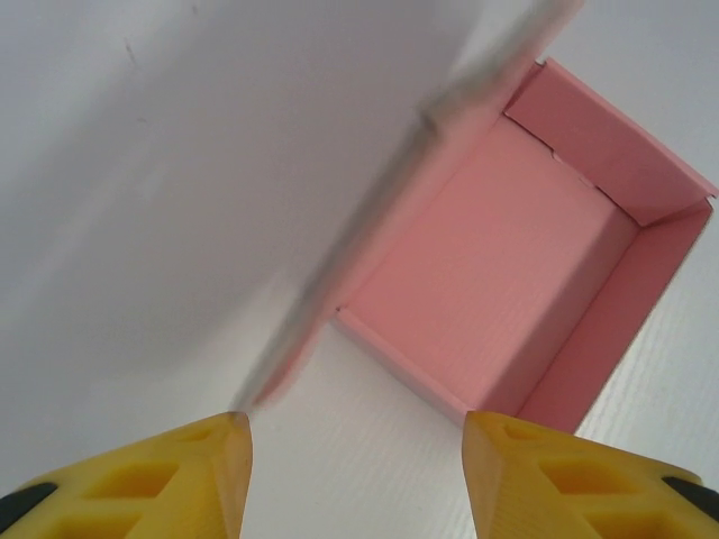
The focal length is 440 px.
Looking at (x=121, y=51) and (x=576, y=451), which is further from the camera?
(x=121, y=51)

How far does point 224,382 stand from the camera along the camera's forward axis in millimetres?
199

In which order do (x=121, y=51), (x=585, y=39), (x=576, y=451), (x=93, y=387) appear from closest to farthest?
(x=576, y=451) < (x=93, y=387) < (x=121, y=51) < (x=585, y=39)

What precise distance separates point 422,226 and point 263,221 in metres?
0.079

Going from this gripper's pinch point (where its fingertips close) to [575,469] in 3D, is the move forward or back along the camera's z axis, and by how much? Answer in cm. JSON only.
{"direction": "back", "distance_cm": 2.3}

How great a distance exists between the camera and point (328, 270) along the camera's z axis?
21.2 cm

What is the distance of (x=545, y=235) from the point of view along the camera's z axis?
0.226 metres

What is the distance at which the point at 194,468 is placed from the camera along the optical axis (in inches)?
2.63

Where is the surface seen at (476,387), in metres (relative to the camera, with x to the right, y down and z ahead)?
(0.058, 0.057, 0.210)

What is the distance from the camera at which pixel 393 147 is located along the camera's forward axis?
22.6 cm

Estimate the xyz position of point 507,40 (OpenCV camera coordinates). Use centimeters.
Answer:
(8.4, -12.7, 24.3)

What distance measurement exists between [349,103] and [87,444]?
0.201 m

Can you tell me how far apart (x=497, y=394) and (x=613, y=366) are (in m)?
0.055

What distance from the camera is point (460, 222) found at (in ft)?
0.731

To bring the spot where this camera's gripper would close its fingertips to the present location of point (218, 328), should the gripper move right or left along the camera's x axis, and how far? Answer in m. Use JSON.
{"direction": "left", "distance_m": 0.065}

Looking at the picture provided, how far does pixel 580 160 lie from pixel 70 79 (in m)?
0.260

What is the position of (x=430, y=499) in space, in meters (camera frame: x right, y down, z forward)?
(0.034, 0.105, 0.200)

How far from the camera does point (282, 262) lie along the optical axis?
0.211 meters

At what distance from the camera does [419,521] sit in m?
0.198

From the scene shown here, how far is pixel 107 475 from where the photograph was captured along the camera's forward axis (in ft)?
0.219

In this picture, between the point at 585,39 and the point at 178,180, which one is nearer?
the point at 178,180

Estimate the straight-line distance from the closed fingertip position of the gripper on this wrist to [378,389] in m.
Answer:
0.115

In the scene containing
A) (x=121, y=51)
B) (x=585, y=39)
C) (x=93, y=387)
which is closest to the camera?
(x=93, y=387)

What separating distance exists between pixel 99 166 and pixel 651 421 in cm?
29.6

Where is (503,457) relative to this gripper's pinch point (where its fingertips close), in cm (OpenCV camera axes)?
(2.2, -0.4, -2.2)

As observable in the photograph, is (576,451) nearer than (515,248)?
Yes

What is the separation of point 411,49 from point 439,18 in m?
0.026
